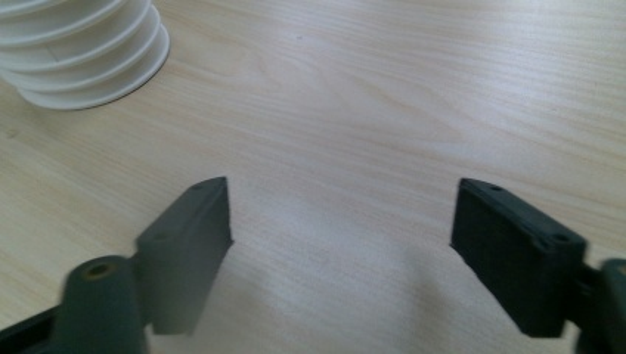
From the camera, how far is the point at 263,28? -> Around 8.0 inches.
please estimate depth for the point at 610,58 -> Roughly 7.2 inches from the viewpoint.
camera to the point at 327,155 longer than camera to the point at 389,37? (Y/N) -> N
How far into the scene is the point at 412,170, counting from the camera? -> It's roughly 5.7 inches from the lens.
